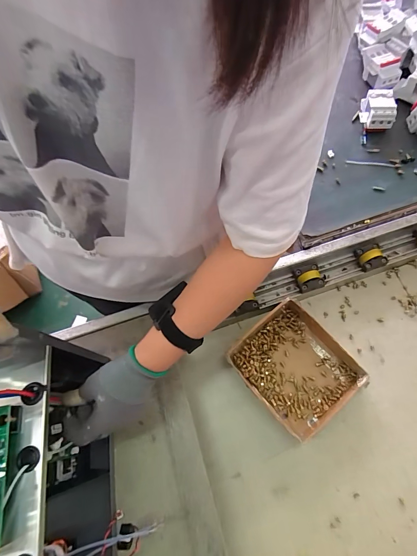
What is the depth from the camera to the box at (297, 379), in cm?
59.4
